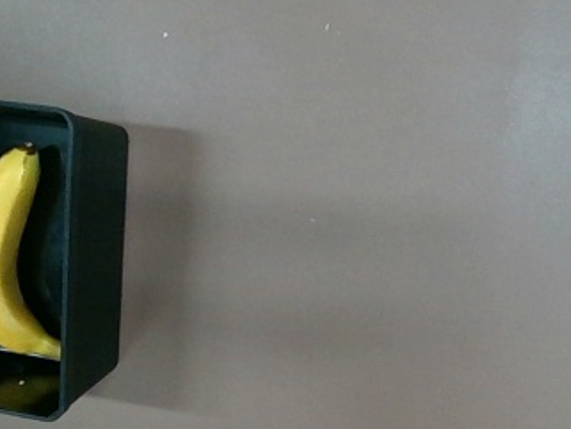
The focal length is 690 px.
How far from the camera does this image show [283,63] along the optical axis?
576 millimetres

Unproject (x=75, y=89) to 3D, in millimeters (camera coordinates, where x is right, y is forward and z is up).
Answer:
(-179, 630, 106)

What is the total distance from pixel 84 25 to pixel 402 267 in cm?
34.0

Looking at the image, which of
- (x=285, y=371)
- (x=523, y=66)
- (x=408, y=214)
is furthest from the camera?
(x=285, y=371)

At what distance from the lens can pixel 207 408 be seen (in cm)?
62.3

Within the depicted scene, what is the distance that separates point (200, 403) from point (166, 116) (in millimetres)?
254

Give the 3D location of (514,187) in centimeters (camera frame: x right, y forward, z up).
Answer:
(18.1, 53.1, 2.1)

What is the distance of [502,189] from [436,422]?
0.669ft

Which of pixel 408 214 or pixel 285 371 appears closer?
pixel 408 214

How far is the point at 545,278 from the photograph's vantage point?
52.9 cm

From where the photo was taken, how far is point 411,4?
1.780ft

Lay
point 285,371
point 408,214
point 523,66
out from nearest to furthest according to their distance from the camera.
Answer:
point 523,66, point 408,214, point 285,371

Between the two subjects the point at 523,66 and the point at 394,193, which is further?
the point at 394,193

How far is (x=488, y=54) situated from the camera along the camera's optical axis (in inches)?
20.82

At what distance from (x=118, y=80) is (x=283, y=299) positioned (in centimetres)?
23.4

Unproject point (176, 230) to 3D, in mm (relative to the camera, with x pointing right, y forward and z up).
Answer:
(-93, 615, -15)

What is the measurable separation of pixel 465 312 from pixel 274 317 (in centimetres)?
16.3

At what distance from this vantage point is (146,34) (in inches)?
23.90

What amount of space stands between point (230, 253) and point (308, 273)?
2.79 inches

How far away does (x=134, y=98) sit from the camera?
2.020 ft

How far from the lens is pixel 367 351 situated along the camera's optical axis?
0.576 meters

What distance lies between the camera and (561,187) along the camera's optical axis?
0.521 metres
